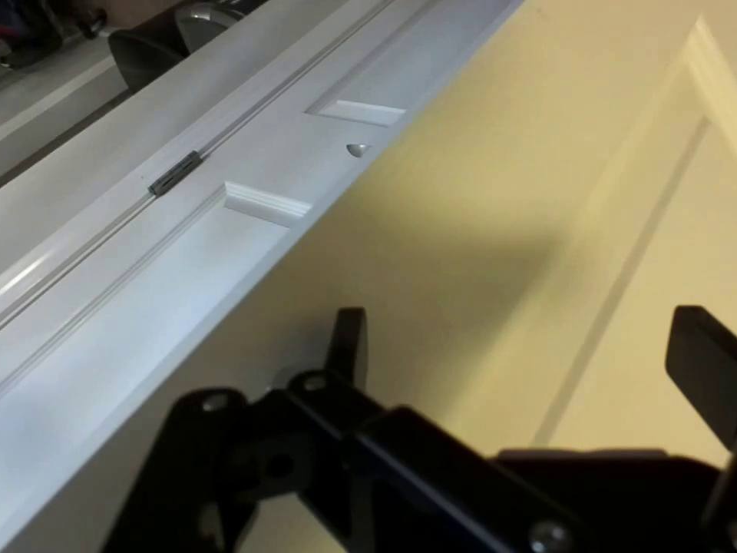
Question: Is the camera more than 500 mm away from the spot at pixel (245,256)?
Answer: Yes

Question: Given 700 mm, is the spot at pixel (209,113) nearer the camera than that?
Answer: No

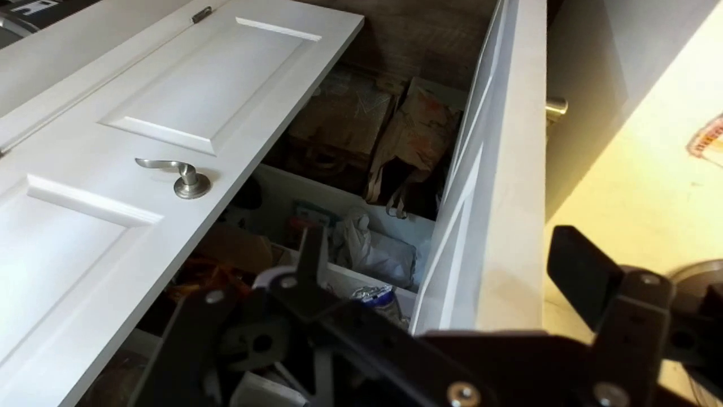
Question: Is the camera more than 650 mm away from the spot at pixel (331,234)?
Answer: Yes

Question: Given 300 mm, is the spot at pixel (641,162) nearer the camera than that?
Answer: No

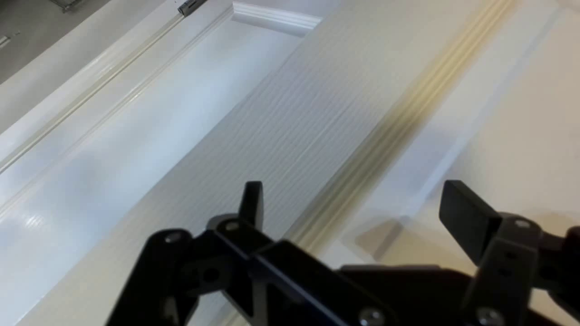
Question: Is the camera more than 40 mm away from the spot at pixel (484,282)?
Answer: Yes

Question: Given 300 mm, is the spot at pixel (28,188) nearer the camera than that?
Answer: No

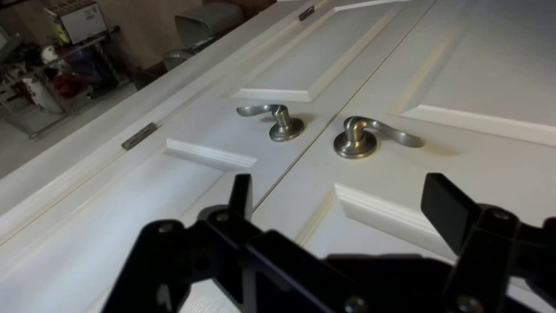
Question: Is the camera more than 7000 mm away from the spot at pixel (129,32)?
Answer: No

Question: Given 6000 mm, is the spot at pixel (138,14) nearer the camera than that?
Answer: Yes

